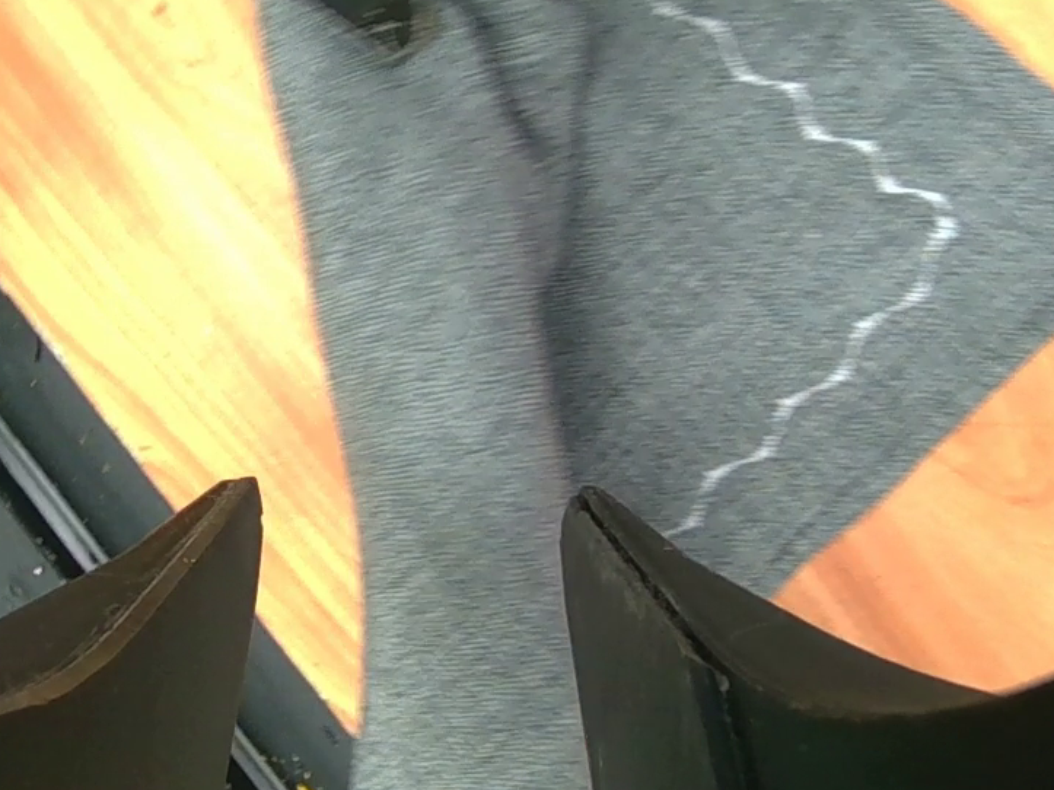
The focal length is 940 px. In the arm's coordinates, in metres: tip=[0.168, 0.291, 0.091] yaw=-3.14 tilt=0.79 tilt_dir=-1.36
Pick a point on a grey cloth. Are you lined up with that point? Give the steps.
Grey cloth: at (716, 213)
Spot straight below the gripper: (440, 470)
Offset right in the picture ≈ 0.053 m
Offset up in the picture ≈ 0.051 m
Picture right, in the arm's axes = (cos(yaw), sin(yaw)) = (cos(-3.14), sin(-3.14)) = (-1.000, -0.002)
Picture up, in the arm's axes = (-sin(yaw), cos(yaw)) = (0.002, -1.000)
Move = offset right * picture right + offset up * picture up = 0.053 * (-1.000, -0.002) + 0.051 * (0.002, -1.000) = (-0.053, -0.051) m
Target = tip + move = (0.168, 0.291) + (-0.053, -0.051) = (0.115, 0.240) m
Length of the move = sqrt((-0.053)^2 + (-0.051)^2) = 0.074 m
Lined up (within 0.02 m)? 0.074 >= 0.02, so no
